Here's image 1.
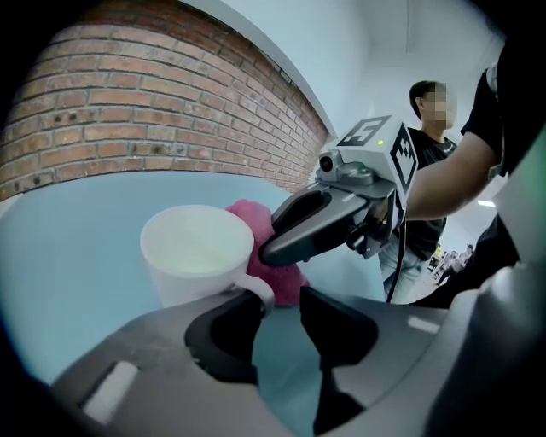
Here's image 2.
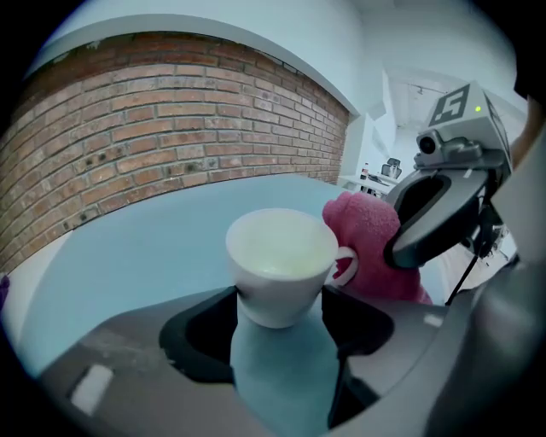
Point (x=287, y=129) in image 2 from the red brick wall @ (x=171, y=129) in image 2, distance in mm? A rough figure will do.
approx. 584 mm

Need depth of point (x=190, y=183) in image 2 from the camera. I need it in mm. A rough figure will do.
approx. 467 mm

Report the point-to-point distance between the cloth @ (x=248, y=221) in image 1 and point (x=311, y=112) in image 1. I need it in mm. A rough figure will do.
approx. 1139 mm

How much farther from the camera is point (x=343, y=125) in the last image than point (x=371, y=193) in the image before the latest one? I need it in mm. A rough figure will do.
869 mm

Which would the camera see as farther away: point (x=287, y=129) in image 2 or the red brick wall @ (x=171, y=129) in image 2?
point (x=287, y=129) in image 2

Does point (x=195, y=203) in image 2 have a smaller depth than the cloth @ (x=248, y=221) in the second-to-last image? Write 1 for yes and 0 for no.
0

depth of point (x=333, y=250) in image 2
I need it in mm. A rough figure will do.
approx. 73 mm

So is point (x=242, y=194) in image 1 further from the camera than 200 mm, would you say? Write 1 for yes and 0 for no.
1

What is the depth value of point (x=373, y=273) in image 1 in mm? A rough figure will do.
approx. 287 mm

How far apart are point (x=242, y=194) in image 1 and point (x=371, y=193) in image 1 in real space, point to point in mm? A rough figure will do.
approx. 422 mm

